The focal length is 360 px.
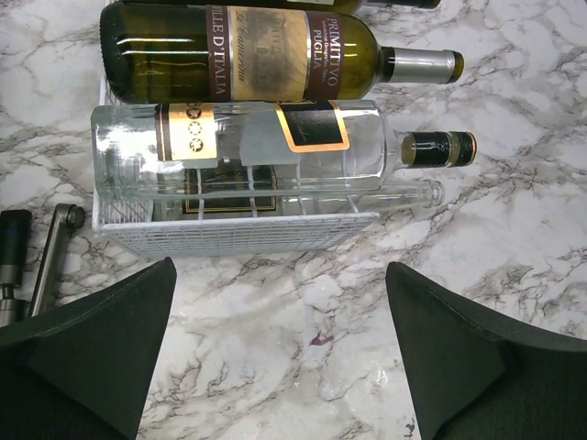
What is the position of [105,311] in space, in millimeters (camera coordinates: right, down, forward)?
(-52, 23, 96)

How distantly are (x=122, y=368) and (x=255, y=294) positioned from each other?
28.3 centimetres

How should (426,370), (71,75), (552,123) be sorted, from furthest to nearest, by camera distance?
1. (552,123)
2. (71,75)
3. (426,370)

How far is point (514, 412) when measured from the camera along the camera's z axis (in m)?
0.065

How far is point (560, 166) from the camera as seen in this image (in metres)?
0.492

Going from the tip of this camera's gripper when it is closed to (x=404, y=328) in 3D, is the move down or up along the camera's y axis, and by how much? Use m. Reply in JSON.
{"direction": "down", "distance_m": 0.018}

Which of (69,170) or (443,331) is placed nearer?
(443,331)

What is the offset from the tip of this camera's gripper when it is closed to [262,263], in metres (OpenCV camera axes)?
(-0.030, 0.024, 0.246)

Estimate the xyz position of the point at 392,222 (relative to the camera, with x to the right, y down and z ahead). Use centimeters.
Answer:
(11.5, -0.3, 43.1)

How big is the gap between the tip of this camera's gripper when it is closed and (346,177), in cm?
11.9

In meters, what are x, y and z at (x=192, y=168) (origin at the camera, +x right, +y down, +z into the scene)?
(-0.066, -0.036, 0.228)

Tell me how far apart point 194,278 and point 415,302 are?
304 mm

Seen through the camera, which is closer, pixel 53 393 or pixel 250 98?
pixel 53 393

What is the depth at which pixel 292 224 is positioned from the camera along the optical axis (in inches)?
10.51

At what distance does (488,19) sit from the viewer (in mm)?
535

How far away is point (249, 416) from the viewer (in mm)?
357

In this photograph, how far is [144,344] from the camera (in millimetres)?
120

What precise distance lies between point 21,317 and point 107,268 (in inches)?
3.28

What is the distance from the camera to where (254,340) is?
1.229 feet

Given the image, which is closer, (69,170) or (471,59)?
(69,170)

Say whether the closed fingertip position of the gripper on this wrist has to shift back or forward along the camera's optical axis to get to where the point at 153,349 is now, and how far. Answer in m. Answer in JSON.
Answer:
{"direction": "back", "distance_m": 0.021}

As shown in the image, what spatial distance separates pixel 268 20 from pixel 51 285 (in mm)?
308

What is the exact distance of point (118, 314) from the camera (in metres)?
0.103

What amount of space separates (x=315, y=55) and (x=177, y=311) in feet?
0.902

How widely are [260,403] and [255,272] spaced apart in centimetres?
13.3

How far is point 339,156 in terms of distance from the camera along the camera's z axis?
244mm

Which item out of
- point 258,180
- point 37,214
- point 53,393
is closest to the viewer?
point 53,393
